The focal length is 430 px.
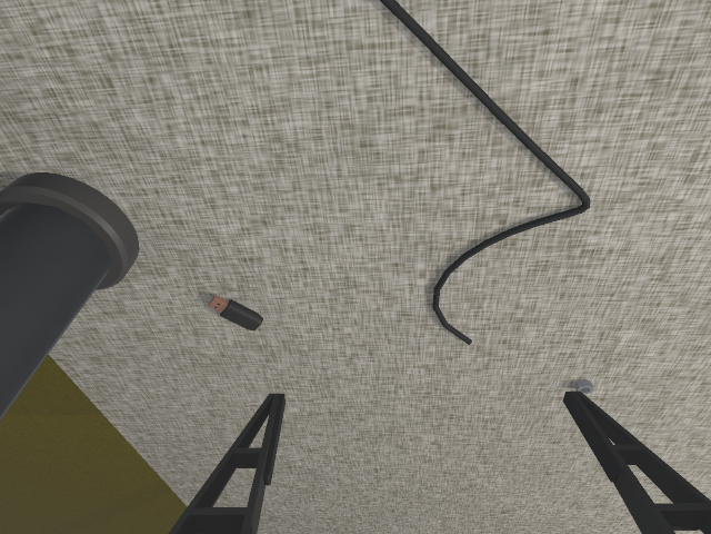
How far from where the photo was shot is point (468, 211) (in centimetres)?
27.4

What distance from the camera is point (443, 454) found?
1.622ft

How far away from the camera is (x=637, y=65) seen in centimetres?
21.1

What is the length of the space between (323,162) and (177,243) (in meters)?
0.129

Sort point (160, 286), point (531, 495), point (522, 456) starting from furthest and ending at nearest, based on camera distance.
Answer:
point (531, 495), point (522, 456), point (160, 286)

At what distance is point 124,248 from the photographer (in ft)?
0.955

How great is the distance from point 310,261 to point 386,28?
6.31 inches

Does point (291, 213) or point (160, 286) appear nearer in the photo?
point (291, 213)

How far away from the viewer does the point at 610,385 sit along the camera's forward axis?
38.6 centimetres

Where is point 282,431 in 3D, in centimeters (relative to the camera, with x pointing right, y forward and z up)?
(-8.3, 48.3, -18.6)

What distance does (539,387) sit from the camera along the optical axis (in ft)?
1.296

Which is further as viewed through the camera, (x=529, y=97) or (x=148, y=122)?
(x=148, y=122)

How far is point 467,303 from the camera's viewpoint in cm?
32.8

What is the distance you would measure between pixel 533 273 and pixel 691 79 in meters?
0.140

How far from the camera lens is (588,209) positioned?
0.267m

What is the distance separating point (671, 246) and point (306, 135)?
24.8 cm

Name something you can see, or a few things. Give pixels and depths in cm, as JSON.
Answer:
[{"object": "plug", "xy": [236, 313], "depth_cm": 34.0}, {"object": "nut", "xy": [584, 386], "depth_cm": 37.8}]

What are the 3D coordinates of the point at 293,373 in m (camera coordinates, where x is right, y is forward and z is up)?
(-0.059, 0.406, -0.101)
